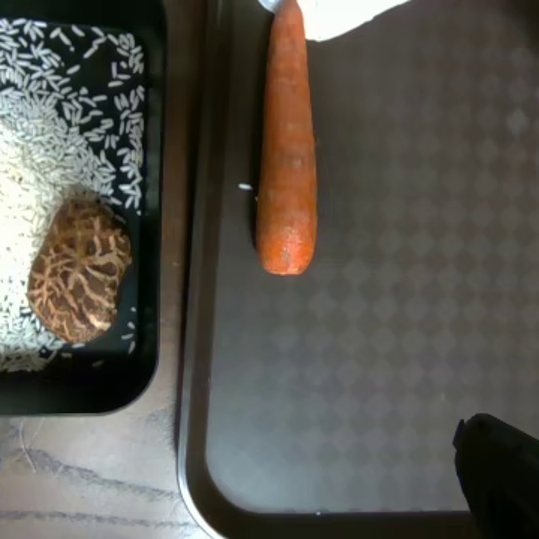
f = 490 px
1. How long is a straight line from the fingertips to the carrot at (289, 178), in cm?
15.2 cm
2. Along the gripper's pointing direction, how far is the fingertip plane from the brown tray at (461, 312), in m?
0.158 m
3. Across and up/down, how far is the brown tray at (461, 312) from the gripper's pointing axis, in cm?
right 12.8 cm; down 6.6 cm
